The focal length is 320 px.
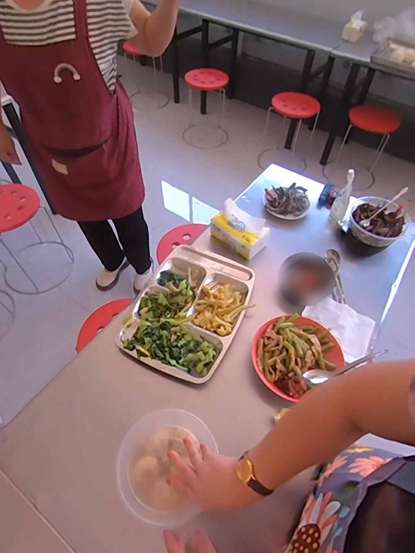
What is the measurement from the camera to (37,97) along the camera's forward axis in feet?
2.84

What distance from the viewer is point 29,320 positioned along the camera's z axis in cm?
158.0

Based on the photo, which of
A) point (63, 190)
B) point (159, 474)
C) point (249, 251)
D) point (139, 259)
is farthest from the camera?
point (139, 259)

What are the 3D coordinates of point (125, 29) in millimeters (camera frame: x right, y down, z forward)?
(-211, -640, 825)

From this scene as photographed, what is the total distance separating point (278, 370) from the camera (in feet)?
2.21

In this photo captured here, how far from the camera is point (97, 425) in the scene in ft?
2.10

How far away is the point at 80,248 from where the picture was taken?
1768 mm

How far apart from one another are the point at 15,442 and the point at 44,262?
4.242 ft

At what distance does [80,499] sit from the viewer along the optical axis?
559mm

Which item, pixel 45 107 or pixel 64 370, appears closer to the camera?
pixel 64 370

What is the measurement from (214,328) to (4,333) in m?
1.28

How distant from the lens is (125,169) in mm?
1167

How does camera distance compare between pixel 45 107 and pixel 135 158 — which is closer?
pixel 45 107

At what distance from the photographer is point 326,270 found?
0.84 metres

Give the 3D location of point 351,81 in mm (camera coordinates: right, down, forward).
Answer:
(966, -1300, 2122)

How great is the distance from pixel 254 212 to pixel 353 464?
2.444 feet

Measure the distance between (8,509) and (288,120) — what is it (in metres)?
2.45

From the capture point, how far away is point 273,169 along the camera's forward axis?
113.5cm

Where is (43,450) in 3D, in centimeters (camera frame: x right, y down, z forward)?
(-30.7, 32.5, 59.4)

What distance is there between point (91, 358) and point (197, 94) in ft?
8.35

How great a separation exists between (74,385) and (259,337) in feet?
1.33

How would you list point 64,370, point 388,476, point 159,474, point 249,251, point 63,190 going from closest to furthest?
point 388,476 → point 159,474 → point 64,370 → point 249,251 → point 63,190
